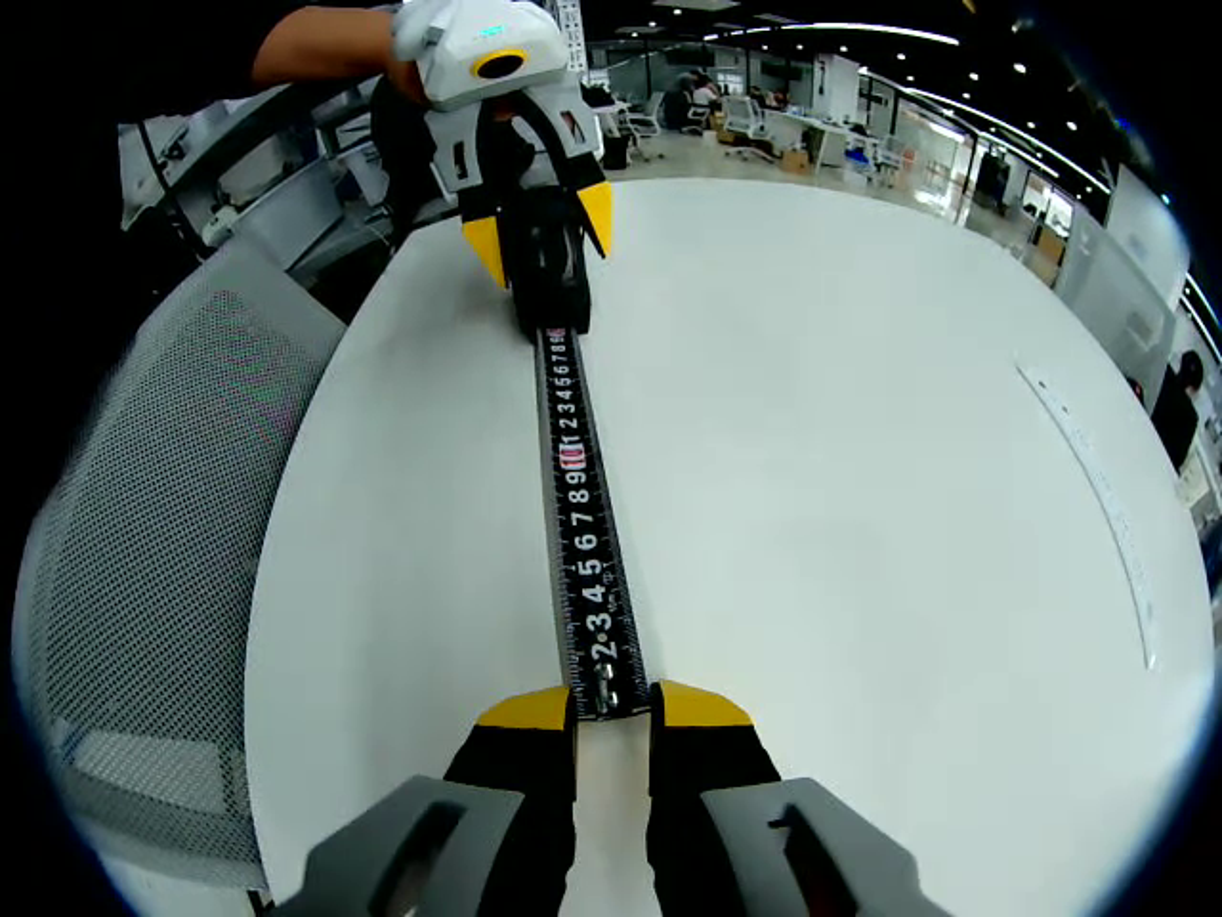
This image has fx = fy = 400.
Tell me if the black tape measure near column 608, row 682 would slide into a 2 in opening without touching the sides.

yes

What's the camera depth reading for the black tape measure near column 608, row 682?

4.3 in

